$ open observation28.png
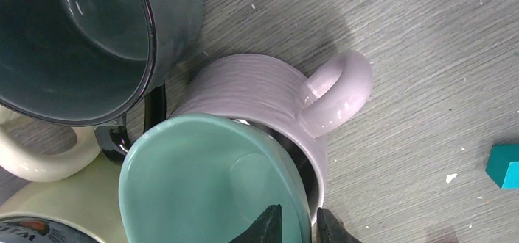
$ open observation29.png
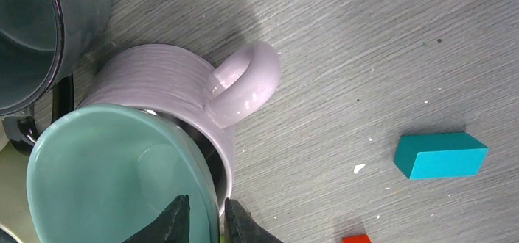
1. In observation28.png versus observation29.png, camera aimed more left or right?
left
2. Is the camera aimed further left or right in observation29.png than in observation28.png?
right
